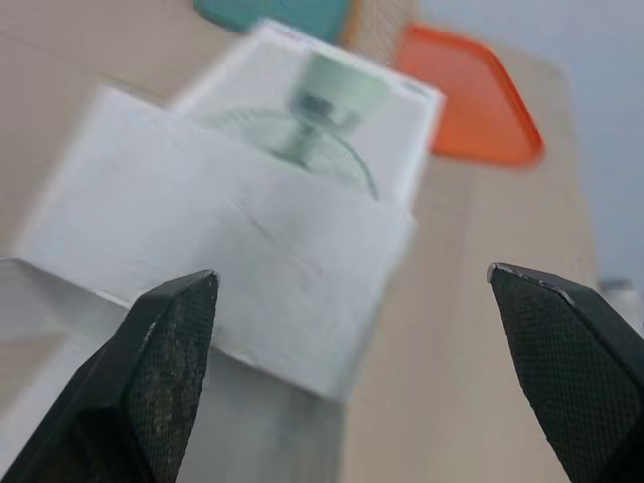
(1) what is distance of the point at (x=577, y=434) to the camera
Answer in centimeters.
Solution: The camera is 6.8 cm from the point at (x=577, y=434).
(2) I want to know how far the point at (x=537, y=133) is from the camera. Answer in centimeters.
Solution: The depth is 44.5 cm.
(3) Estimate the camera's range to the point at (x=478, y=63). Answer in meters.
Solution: The camera is 0.507 m from the point at (x=478, y=63).
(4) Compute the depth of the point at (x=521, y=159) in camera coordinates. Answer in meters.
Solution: 0.405 m or so.
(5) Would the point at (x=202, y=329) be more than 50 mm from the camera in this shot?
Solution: yes
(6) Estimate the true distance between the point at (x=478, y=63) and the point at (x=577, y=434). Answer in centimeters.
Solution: It comes to 53.9 cm.
